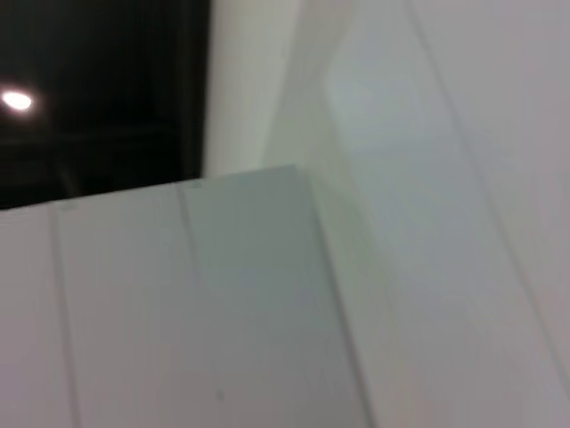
**Tell me the distance from the viewpoint to the spot at pixel 367,282. (Unit: m)**
Approximately 1.015 m

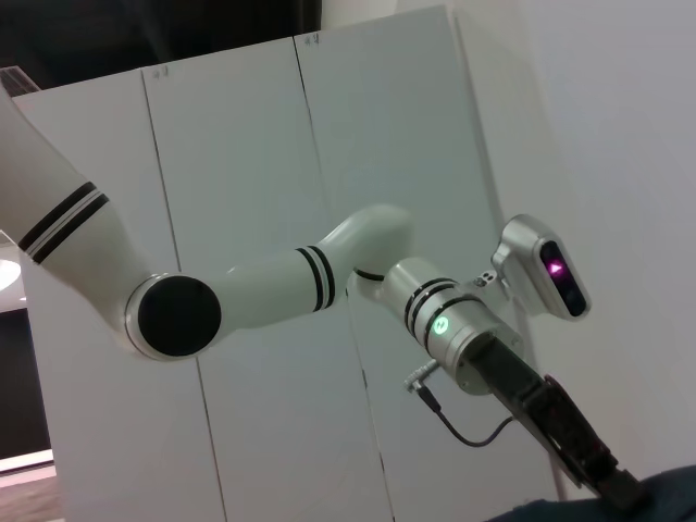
**Tell me the distance from the viewpoint to the spot at pixel 235,395. (Unit: m)**
Approximately 1.475 m

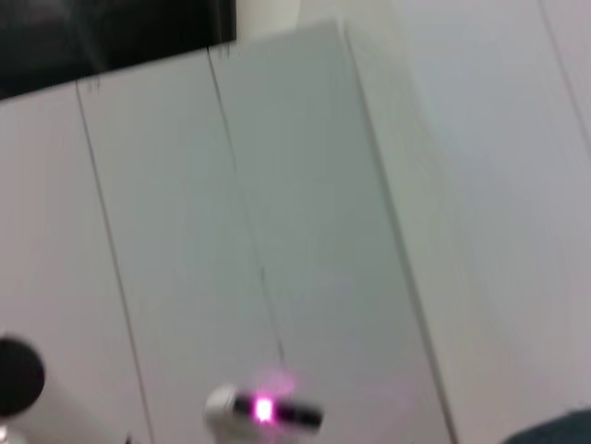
**Tell me the distance from the viewpoint to the spot at pixel 290,269. (Unit: m)**
Approximately 1.454 m

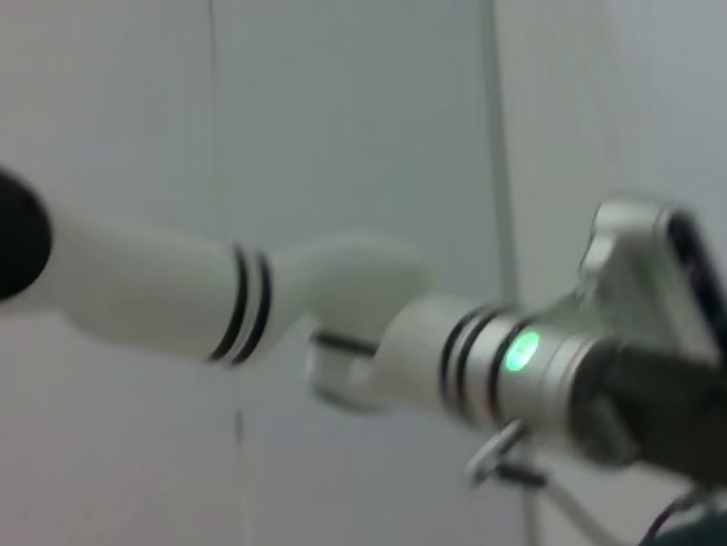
**Tell me the distance from the viewpoint to the spot at pixel 683,134. (Unit: m)**
Approximately 1.049 m

